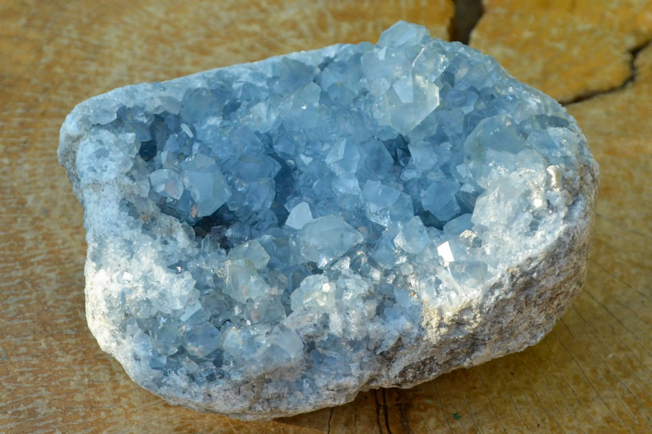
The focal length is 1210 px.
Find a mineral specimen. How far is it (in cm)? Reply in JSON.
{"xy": [328, 222], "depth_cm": 31.3}
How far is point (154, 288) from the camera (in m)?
0.308
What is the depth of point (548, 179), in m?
0.313
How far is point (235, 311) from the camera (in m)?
0.309
